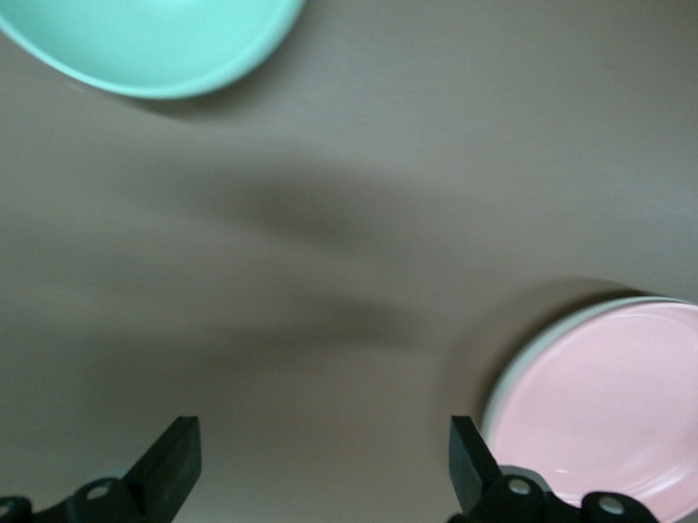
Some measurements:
What is the distance between the camera and the point at (450,190)? Reply in plain English. I'd estimate 25.6 cm.
the point at (259,432) further from lens than the point at (615,95)
Yes or no? yes
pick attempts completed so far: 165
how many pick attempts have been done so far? 165 pick attempts have been completed so far.
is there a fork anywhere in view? no, there isn't one
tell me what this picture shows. a wrist camera view of two black gripper fingers over a plain grey surface, with part of a mint green dish at the top left and a pink plate at the lower right.
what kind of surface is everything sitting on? a plain, smooth greyish surface
Please report the distance between the lens and the point at pixel (611,403). Reply in plain English. It's about 30.2 cm away.
